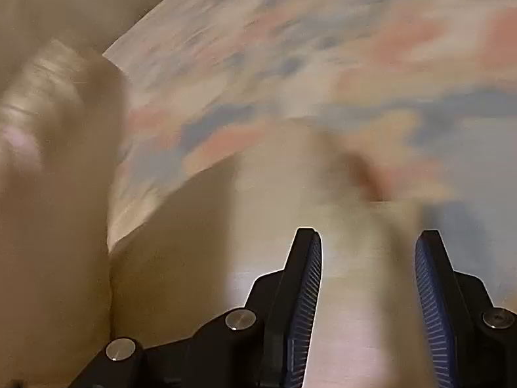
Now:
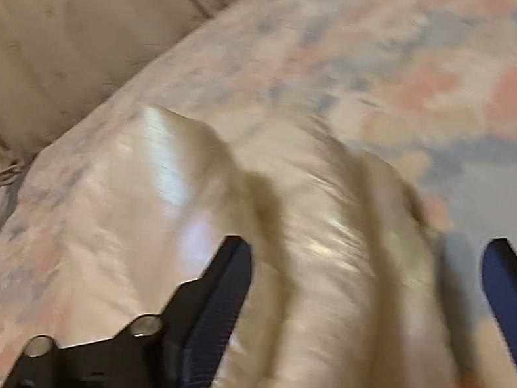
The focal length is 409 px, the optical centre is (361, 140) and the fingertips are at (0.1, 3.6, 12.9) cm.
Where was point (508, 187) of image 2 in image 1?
[514, 142]
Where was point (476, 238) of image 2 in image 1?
[477, 206]
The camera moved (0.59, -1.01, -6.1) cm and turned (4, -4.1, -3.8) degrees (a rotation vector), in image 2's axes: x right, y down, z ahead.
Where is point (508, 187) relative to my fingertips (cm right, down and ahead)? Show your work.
Same point in image 1: (514, 142)
Lens distortion: small
Without the rotation = (514, 142) rotated by (-4, 4.1, 3.8) degrees = (548, 183)
Shift in x = 548 − 508 = 40 px
Pixels from centre = 548 − 361 = 187 px
Depth = (focal length × move right − pixels from centre × move ahead) ÷ shift = (409 × 0.59 − 187 × (-6.1)) ÷ 40 = (241.31 − (-1140.7)) ÷ 40 = 1382.01 ÷ 40 = 34.6 cm
Right of the camera ≈ 13.1 cm
Down from the camera ≈ 4.1 cm
Offset = (right, down, depth) − fingertips = (13.1, 4.1, 34.6) − (0.1, 3.6, 12.9) = (13.0, 0.5, 21.7) cm
Is that point where the fingertips would close? no
